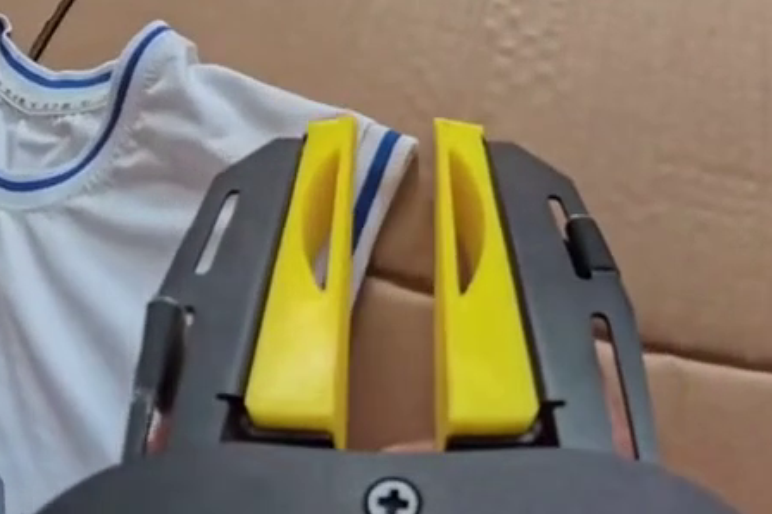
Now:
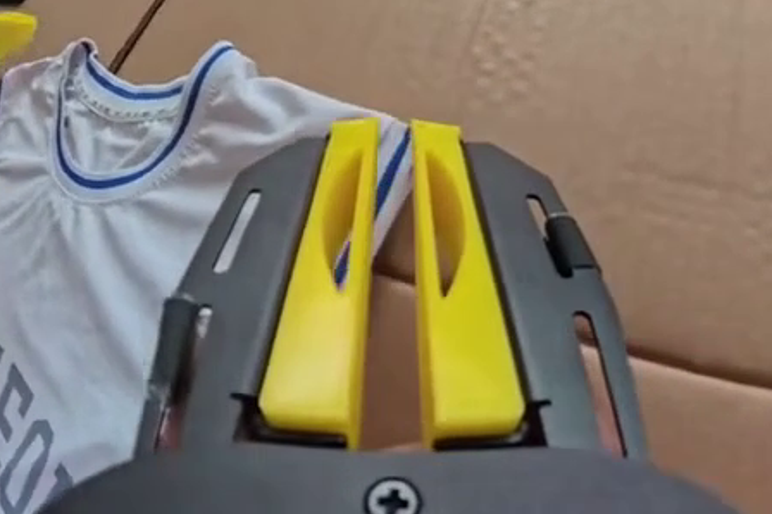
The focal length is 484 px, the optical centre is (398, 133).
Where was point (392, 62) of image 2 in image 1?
[387, 35]
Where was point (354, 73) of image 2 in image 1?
[342, 46]
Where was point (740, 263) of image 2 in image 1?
out of view
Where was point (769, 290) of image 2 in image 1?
out of view
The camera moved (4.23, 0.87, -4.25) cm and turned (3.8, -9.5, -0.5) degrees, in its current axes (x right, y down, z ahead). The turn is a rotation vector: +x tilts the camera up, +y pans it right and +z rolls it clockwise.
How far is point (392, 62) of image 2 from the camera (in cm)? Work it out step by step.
In image 1: (387, 35)
Lens distortion: small
Corrected for the turn = (387, 35) rotated by (-3.8, 9.5, 0.5) degrees = (468, 68)
Disparity in x = 468 − 392 = 76 px
Pixels from centre = 468 − 398 = 70 px
Depth = (focal length × move right − pixels from centre × move ahead) ÷ disparity = (484 × 4.23 − 70 × (-4.25)) ÷ 76 = (2047.32 − (-297.5)) ÷ 76 = 2344.82 ÷ 76 = 30.9 cm
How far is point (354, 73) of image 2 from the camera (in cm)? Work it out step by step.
In image 1: (342, 46)
Lens distortion: small
Corrected for the turn = (342, 46) rotated by (-3.8, 9.5, 0.5) degrees = (423, 79)
Disparity in x = 423 − 354 = 69 px
Pixels from centre = 423 − 398 = 25 px
Depth = (focal length × move right − pixels from centre × move ahead) ÷ disparity = (484 × 4.23 − 25 × (-4.25)) ÷ 69 = (2047.32 − (-106.25)) ÷ 69 = 2153.57 ÷ 69 = 31.2 cm
